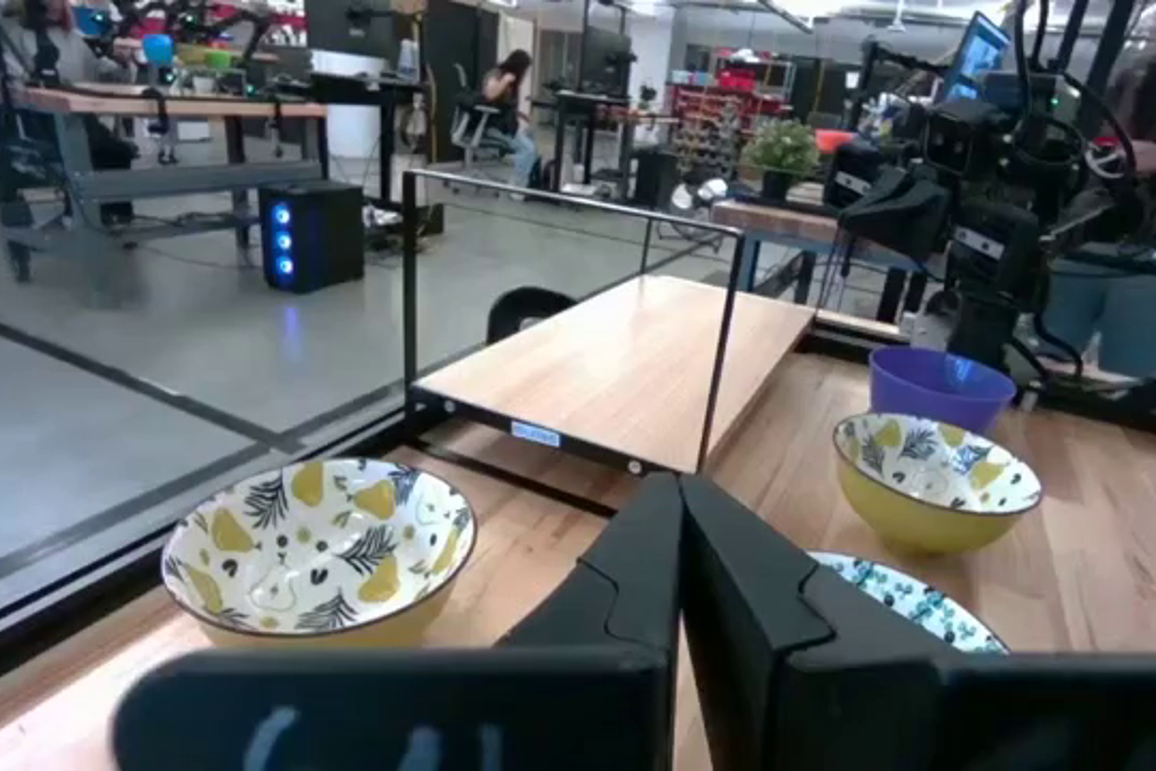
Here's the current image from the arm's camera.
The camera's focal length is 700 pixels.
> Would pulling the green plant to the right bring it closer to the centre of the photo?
No.
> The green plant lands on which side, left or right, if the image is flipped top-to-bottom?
Right.
